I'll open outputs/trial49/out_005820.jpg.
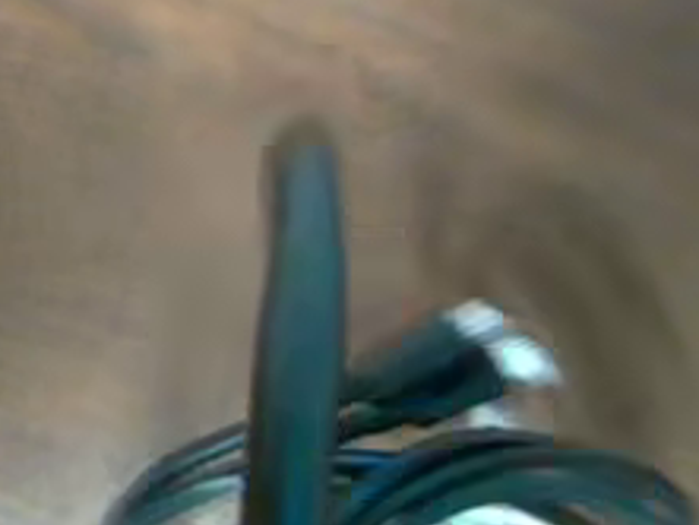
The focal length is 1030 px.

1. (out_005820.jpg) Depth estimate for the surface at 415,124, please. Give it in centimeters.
29.2 cm
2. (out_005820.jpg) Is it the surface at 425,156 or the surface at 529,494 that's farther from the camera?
the surface at 425,156
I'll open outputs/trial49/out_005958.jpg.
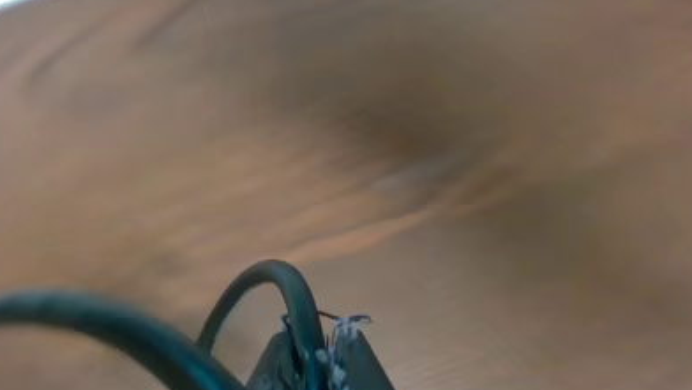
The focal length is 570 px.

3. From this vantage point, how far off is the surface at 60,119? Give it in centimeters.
48.3 cm
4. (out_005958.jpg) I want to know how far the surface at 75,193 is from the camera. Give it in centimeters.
46.3 cm
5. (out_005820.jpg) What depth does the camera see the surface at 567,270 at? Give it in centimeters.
28.5 cm
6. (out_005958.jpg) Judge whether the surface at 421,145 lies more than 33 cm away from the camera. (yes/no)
yes
